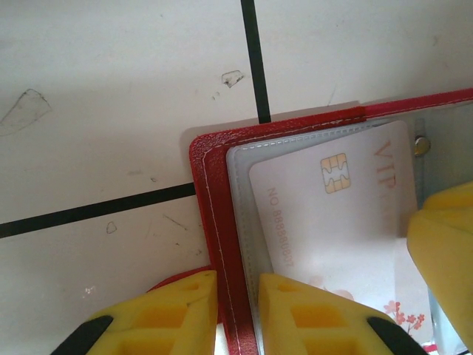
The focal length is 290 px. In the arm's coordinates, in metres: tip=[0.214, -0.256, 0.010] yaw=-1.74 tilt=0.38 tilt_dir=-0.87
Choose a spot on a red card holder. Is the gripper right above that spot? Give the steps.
Red card holder: pixel (208, 214)
Where the gripper would land: (239, 285)
Error right in the picture ≈ -0.009 m
Error up in the picture ≈ 0.024 m
Picture right, in the arm's axes = (cos(yaw), sin(yaw)) = (cos(-1.74), sin(-1.74)) = (-0.168, -0.986)
Picture up, in the arm's axes = (-sin(yaw), cos(yaw)) = (0.986, -0.168)
Move = error right × picture right + error up × picture up = -0.009 × (-0.168, -0.986) + 0.024 × (0.986, -0.168) = (0.025, 0.005) m
Target = tip + move = (0.214, -0.256) + (0.025, 0.005) = (0.239, -0.251) m
Length of the move = √(0.025² + 0.005²) = 0.025 m
Lined up (within 0.02 m)? 0.025 ≥ 0.02, so no
